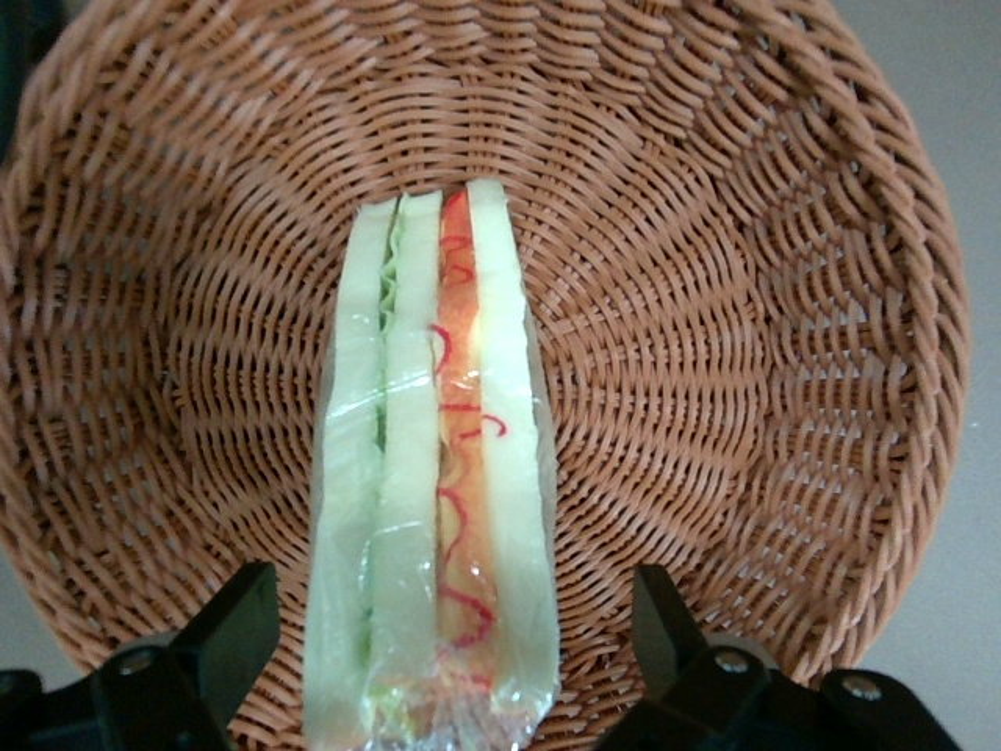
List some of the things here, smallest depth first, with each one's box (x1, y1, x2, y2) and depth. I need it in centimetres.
- plastic wrapped sandwich: [303, 180, 558, 749], 11.6 cm
- brown wicker basket: [0, 0, 968, 749], 21.1 cm

